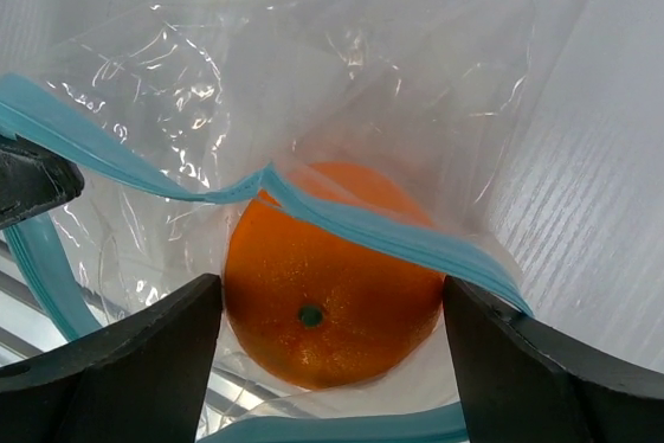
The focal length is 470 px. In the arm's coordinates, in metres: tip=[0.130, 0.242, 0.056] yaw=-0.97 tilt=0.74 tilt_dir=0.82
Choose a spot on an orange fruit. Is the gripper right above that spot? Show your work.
Orange fruit: at (326, 287)
Spot straight below the gripper: (331, 282)
Error right in the image ≈ 0.002 m
Error up in the image ≈ 0.002 m
Image right, in the arm's axes = (cos(yaw), sin(yaw)) = (cos(-0.97), sin(-0.97)) = (0.565, -0.825)
Image up, in the arm's axes = (-sin(yaw), cos(yaw)) = (0.825, 0.565)
Move = error right × image right + error up × image up = 0.002 × (0.565, -0.825) + 0.002 × (0.825, 0.565) = (0.003, -0.001) m
Target = tip + move = (0.130, 0.242) + (0.003, -0.001) = (0.133, 0.241) m
Distance to move = √(0.003² + (-0.001)²) = 0.003 m
Lined up (within 0.02 m)? 0.003 < 0.02, so yes
